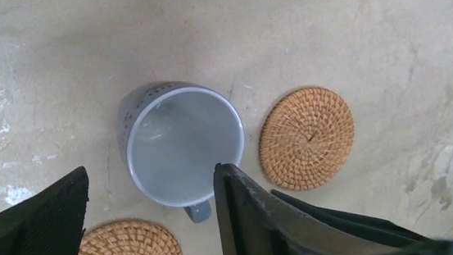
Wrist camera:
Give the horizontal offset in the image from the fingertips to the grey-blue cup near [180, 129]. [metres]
My estimate is 0.012 metres to the right.
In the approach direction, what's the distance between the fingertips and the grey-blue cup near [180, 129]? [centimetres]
Around 7.8 centimetres forward.
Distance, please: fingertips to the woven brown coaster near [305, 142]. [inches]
approx 8.5 inches
